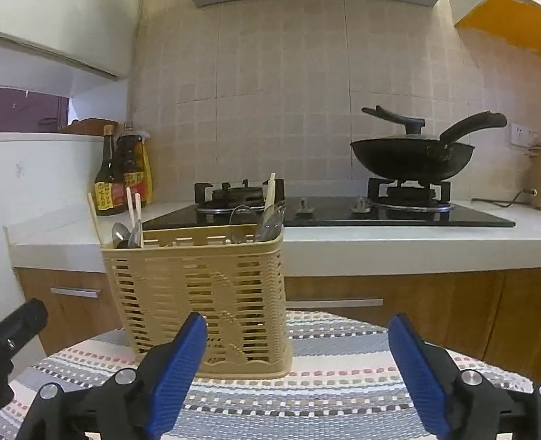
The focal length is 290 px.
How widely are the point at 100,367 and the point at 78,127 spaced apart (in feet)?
2.690

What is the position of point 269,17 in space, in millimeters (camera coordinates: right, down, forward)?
(-25, -723, 862)

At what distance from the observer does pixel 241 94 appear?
927mm

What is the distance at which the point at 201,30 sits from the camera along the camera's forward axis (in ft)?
2.943

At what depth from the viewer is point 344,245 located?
0.368 meters

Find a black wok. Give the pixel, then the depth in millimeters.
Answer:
(414, 154), 534 millimeters

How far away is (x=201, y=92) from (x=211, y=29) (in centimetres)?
25.7

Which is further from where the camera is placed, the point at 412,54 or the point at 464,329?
the point at 412,54

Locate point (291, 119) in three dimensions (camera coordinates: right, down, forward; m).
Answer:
(0.063, -0.332, 0.922)

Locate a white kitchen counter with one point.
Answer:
(395, 245)

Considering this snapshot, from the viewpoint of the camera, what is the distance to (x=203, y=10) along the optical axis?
0.880 m

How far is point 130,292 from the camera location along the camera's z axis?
0.263 metres

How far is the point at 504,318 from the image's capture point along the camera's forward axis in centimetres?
37.4

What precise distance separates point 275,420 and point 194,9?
48.56 inches

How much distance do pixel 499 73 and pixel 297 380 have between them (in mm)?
1240

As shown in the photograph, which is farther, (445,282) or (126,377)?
(445,282)

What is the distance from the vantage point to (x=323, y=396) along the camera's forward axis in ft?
0.761

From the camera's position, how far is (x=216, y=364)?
26.8cm

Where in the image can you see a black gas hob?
(330,217)

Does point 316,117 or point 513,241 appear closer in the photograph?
point 513,241
